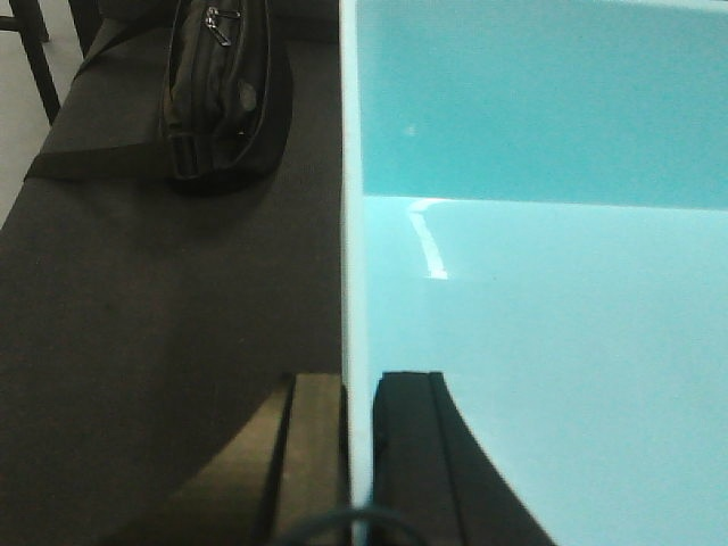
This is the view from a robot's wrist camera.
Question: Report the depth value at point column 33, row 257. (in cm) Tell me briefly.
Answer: The camera is separated from point column 33, row 257 by 54.7cm.

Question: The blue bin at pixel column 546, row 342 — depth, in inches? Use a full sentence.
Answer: Looking through the camera, the blue bin at pixel column 546, row 342 is about 8.8in away.

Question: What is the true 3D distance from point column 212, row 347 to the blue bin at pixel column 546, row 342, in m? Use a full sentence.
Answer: The distance of point column 212, row 347 from the blue bin at pixel column 546, row 342 is about 0.344m.

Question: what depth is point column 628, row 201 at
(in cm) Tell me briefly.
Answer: The camera is separated from point column 628, row 201 by 25.4cm.

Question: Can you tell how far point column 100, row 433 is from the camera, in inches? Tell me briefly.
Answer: The depth of point column 100, row 433 is 17.2in.

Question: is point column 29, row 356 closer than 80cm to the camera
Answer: yes

